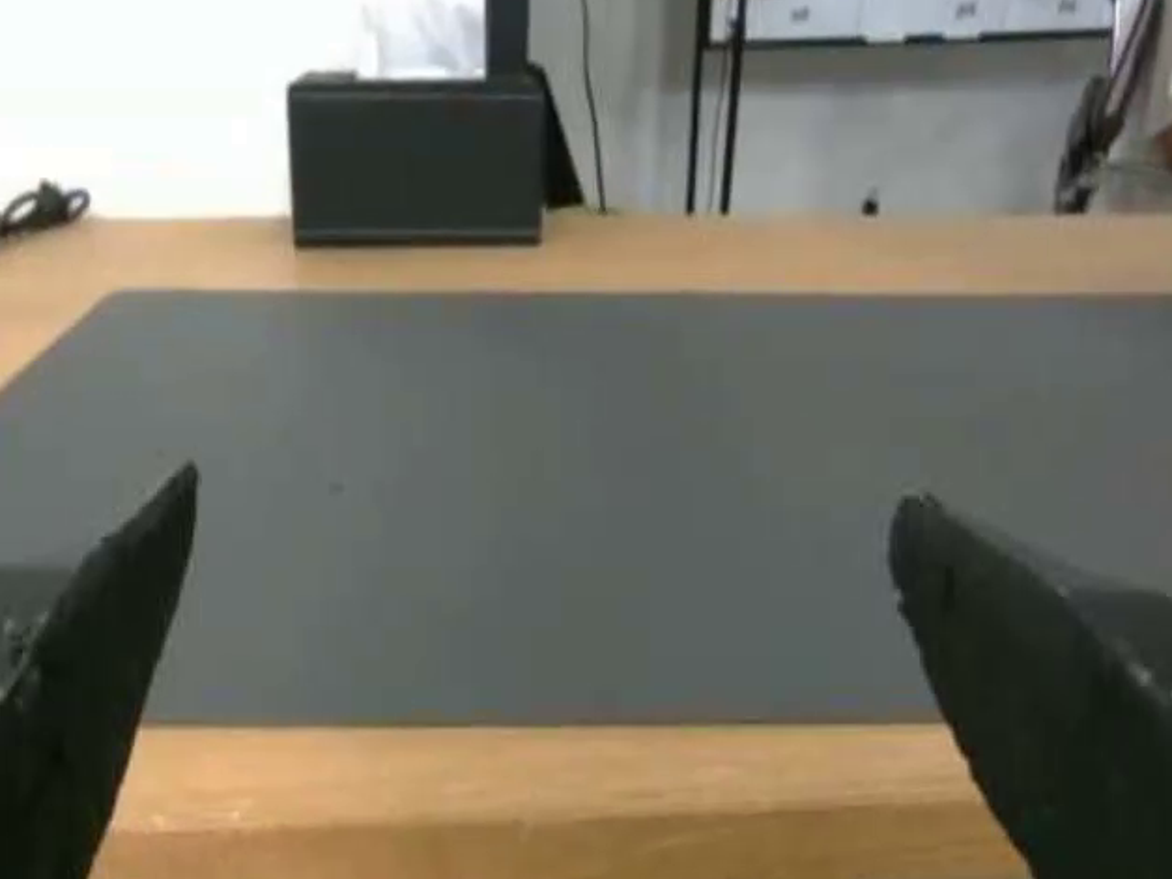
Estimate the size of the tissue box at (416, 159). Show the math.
Actual size ≈ 19.8 cm
Opposite edges: (290, 159), (543, 159)
Size in the image = 543 - 290 = 253 px
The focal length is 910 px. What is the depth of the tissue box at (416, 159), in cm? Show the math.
Distance from the camera = focal length · actual size / size in the image = 910 · 19.8 / 253 = 71.2 cm
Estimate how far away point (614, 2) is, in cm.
279.8
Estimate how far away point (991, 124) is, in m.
2.949
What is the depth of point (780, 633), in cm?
30.9
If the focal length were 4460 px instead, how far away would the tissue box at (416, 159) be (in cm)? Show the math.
Distance from the camera = focal length · actual size / size in the image = 4460 · 19.8 / 253 = 349.0 cm
